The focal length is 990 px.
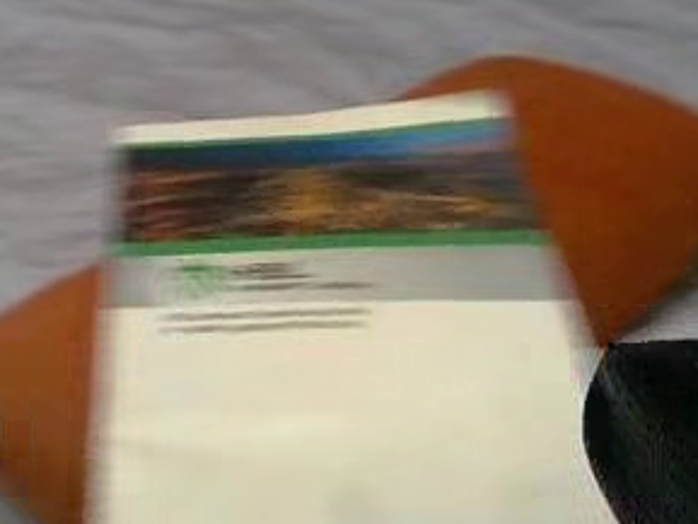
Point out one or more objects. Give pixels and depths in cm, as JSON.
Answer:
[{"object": "book", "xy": [349, 375], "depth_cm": 38.5}, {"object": "orange pillow", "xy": [609, 172], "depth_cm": 52.8}]

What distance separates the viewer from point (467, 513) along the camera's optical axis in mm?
352

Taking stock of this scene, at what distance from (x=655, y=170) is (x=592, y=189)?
0.199 feet

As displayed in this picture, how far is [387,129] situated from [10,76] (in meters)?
0.457

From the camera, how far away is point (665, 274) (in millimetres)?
519

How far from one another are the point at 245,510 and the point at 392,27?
64.8 cm

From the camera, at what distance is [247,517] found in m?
0.339

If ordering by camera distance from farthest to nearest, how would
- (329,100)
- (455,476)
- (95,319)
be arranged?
(329,100) → (95,319) → (455,476)

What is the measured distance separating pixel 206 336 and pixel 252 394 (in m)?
0.034

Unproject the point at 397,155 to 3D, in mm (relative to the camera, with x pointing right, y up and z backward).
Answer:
(22, 51, -482)

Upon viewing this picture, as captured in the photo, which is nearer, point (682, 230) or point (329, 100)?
point (682, 230)

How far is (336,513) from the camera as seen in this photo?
1.132ft

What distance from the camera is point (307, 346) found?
39.3cm

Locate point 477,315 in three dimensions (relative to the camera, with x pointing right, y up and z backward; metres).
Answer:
(0.051, -0.022, -0.412)

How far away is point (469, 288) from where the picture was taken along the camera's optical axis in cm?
42.2

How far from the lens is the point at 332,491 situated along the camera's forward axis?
1.150ft

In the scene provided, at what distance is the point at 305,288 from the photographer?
0.415 metres
